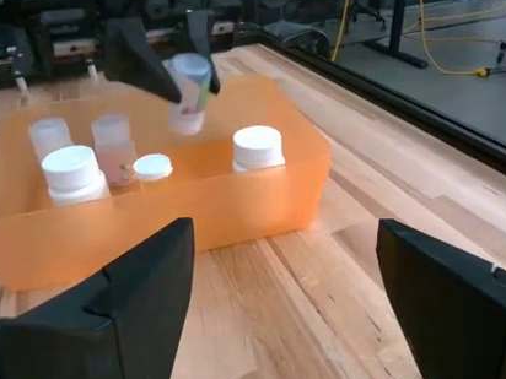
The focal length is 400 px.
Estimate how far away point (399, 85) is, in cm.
280.7
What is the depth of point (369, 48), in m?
3.525
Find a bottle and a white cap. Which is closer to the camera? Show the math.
Bottle: at (114, 145), depth: about 34.8 cm
White cap: at (152, 168), depth: about 27.6 cm
Compare the depths: 27.6 < 34.8
Closer to the camera: white cap
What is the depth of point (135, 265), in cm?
7.6
